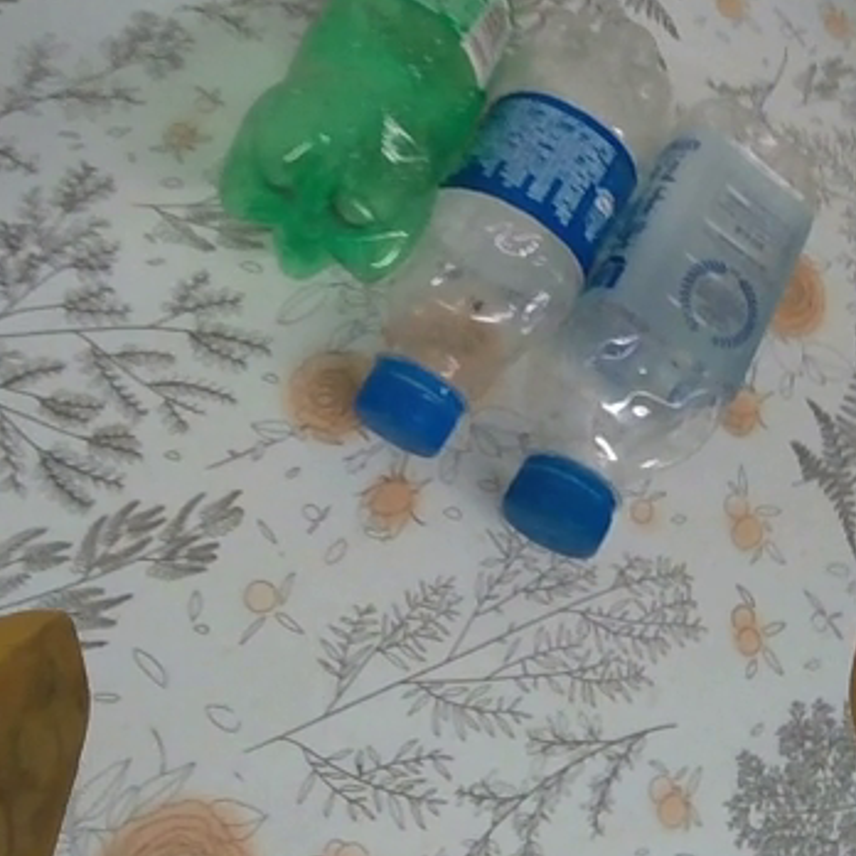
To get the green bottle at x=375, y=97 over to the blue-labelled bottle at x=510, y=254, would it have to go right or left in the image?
Right.

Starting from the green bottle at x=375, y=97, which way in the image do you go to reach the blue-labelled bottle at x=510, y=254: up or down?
Down.

